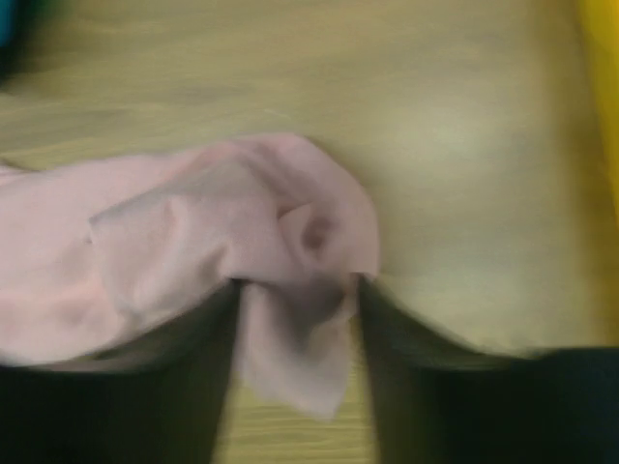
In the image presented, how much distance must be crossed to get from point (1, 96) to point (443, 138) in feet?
1.239

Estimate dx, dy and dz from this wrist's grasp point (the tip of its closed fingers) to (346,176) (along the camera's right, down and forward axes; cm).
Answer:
(3.1, -6.2, 13.3)

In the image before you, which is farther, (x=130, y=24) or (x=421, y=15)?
(x=130, y=24)

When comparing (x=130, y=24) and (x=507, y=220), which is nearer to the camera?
(x=507, y=220)

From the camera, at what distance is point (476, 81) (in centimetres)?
26.3

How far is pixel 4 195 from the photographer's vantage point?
0.316 metres

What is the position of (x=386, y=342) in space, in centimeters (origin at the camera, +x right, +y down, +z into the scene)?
(1.6, 2.4, 8.4)

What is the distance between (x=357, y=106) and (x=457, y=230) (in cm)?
11.7

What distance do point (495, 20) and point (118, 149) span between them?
0.996 ft

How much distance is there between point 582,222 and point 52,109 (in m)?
0.429

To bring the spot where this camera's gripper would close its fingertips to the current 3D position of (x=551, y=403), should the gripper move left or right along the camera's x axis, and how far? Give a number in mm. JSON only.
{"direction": "right", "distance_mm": 25}

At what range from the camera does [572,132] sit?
0.256 metres

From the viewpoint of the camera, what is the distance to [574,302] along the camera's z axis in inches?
10.66

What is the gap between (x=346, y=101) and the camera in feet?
0.921

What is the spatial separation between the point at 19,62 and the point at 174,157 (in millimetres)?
172

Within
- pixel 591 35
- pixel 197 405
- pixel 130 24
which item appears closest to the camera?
pixel 197 405

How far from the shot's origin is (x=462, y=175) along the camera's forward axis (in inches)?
10.75

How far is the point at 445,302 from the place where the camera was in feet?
0.946

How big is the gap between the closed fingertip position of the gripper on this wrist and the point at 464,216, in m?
0.176

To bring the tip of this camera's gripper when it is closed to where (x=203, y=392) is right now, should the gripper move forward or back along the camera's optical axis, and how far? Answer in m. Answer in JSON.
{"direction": "back", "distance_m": 0.063}

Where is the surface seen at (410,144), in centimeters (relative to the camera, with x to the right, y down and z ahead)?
(7.2, -6.5, 27.7)

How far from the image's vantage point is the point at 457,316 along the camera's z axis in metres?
0.288

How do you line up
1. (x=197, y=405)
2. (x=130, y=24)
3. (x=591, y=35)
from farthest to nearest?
(x=130, y=24) → (x=591, y=35) → (x=197, y=405)

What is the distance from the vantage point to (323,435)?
32.4cm

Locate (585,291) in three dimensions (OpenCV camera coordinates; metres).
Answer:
(0.195, 0.040, 0.268)

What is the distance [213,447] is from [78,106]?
331 millimetres

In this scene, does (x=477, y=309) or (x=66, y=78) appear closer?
(x=477, y=309)
